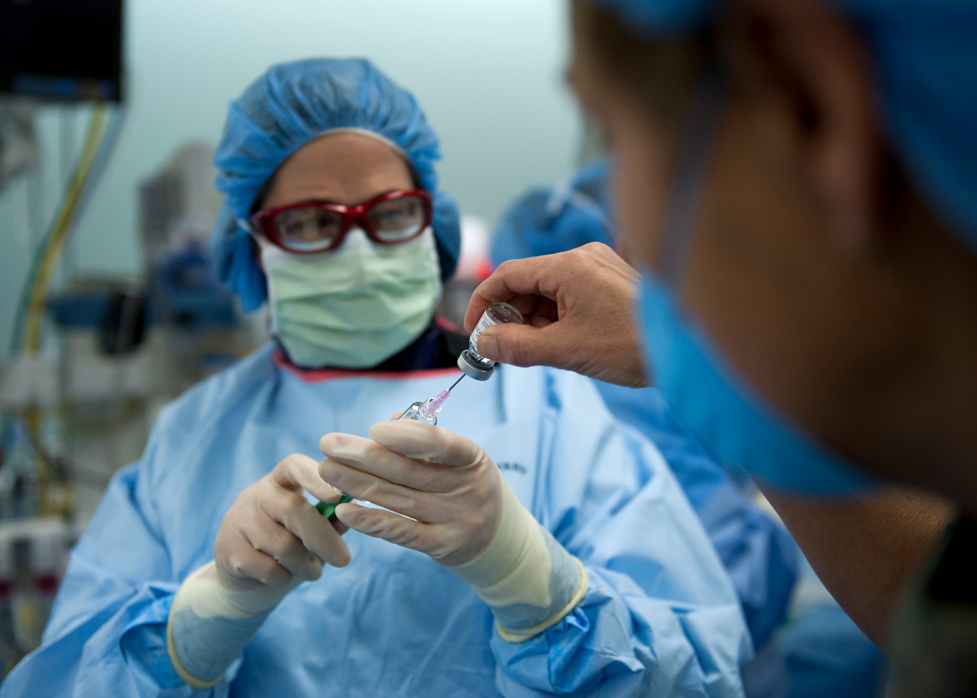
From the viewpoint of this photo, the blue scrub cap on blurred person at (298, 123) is 86.3 cm away.
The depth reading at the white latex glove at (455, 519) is 71.2 cm.
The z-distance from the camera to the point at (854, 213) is 43.0 cm.
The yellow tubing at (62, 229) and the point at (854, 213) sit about 111.5 cm from each other.
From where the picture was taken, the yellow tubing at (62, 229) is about 128.4 cm away.
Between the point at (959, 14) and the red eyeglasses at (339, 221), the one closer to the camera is the point at (959, 14).
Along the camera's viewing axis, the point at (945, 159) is 42.8 cm out.
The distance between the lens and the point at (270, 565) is 73.3 cm.
